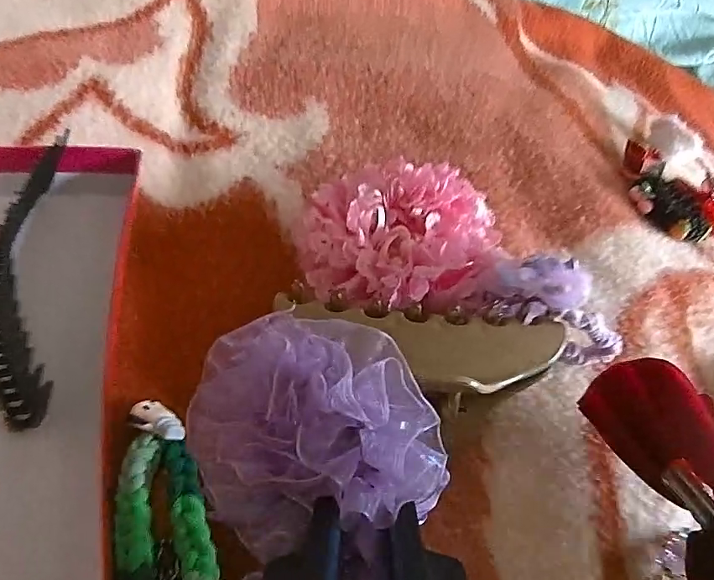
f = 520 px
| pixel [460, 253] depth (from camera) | 20.8 cm. |
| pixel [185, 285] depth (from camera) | 22.5 cm. |
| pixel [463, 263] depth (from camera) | 20.3 cm. |
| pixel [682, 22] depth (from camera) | 54.6 cm. |
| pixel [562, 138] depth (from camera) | 35.2 cm. |
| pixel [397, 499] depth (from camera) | 11.1 cm. |
